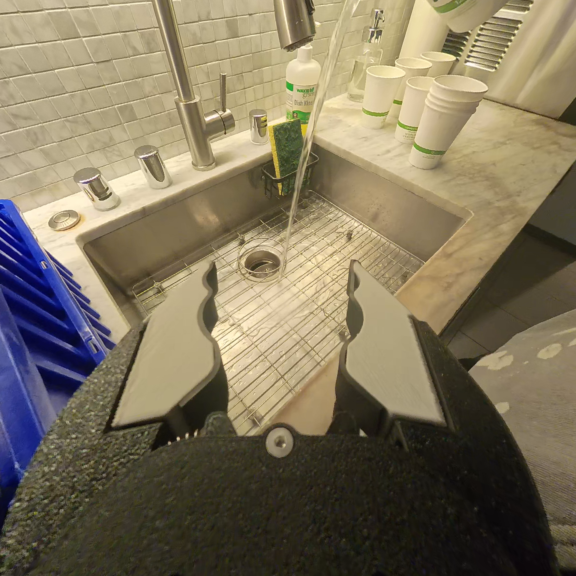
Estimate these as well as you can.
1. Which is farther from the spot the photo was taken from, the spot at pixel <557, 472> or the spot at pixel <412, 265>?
It would be the spot at pixel <412, 265>.
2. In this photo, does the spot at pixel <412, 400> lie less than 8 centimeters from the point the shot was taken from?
yes
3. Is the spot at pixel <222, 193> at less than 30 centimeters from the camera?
no
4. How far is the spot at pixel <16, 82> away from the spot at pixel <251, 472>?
About 57.8 centimeters, straight-line.
